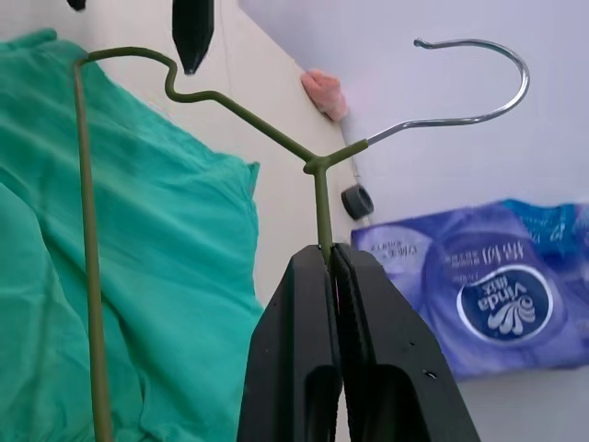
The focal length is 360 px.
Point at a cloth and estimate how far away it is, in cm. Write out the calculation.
Pixel: (322, 87)
Edge pixels: (311, 69), (343, 116)
Size in pixels = sqrt((343 - 311)**2 + (116 - 69)**2) = 57 px
Real size ~ 13.3 cm
Depth = focal length * real size / size in pixels = 360 * 13.3 / 57 = 84.0 cm
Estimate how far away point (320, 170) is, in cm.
14.1
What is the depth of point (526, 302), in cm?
46.7
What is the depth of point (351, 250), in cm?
9.1
